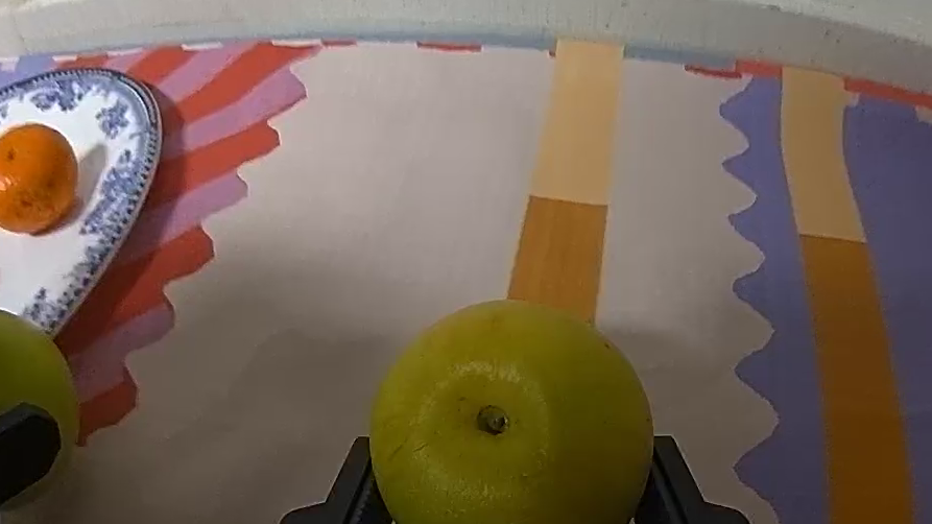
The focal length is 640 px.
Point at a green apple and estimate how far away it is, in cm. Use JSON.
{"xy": [512, 435], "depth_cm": 8.8}
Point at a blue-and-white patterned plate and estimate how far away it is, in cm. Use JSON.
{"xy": [106, 115], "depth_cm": 23.0}
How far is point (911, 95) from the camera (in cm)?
21.5
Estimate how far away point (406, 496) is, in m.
0.092
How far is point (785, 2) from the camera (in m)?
0.209
